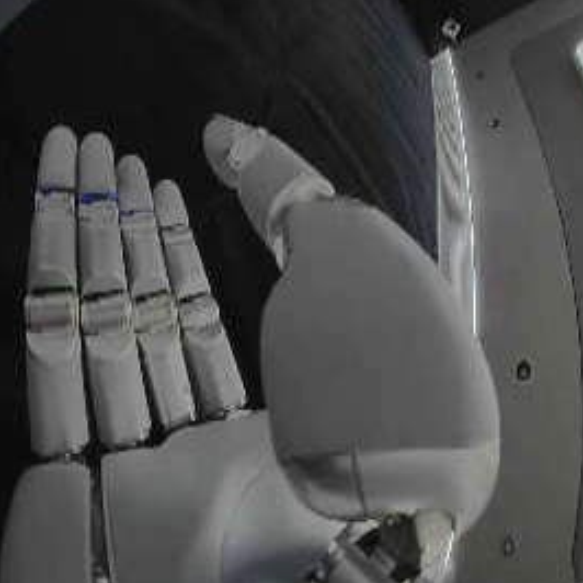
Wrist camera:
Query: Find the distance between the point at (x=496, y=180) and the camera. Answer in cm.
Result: 140.0 cm
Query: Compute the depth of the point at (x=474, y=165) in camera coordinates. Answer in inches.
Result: 59.5 in
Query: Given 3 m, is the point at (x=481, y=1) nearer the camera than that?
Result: yep
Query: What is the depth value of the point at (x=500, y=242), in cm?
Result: 133.2 cm
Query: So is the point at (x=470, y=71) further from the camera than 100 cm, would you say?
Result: yep
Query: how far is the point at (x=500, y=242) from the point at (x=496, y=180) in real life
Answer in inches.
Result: 11.6 in
